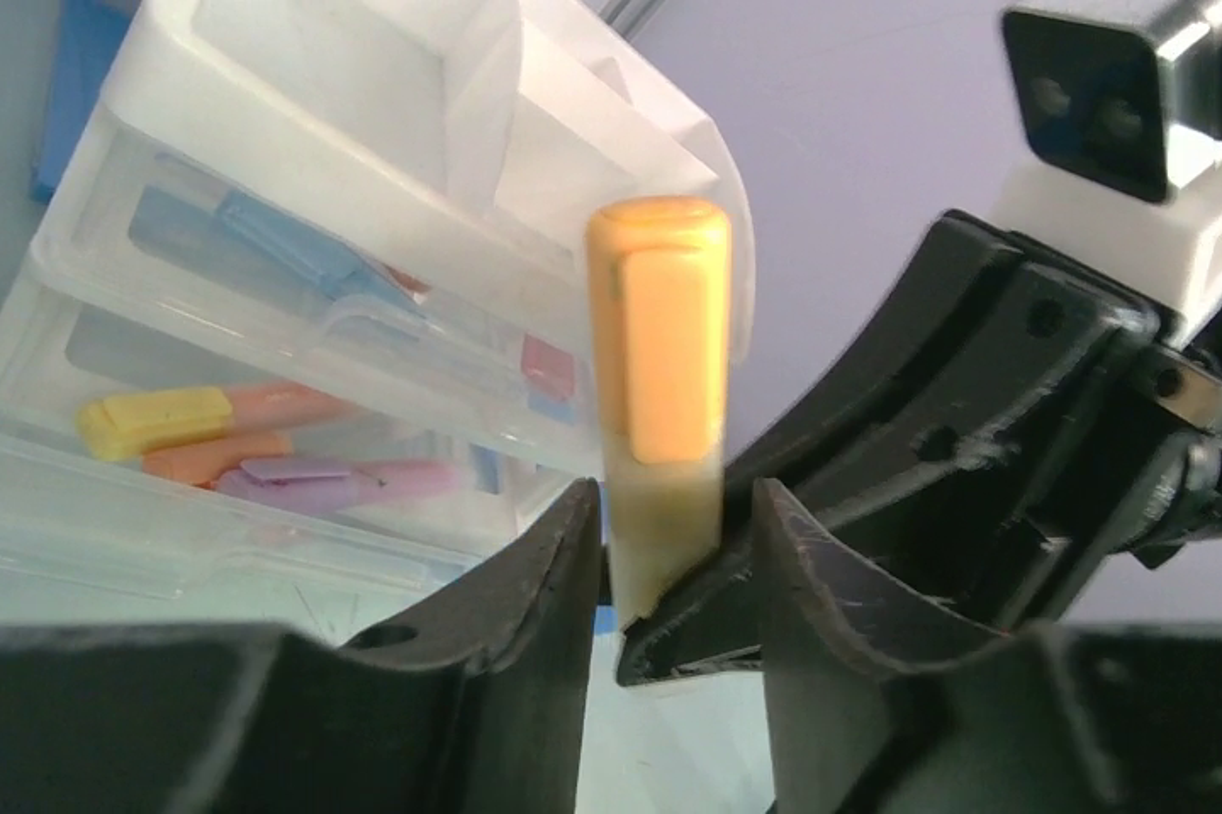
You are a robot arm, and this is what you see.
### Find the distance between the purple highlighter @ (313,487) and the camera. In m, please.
0.276 meters.

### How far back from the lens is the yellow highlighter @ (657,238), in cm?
11.2 centimeters.

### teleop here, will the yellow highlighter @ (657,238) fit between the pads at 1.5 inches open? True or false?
True.

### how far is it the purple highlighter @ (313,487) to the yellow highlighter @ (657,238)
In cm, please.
22.1 centimeters.

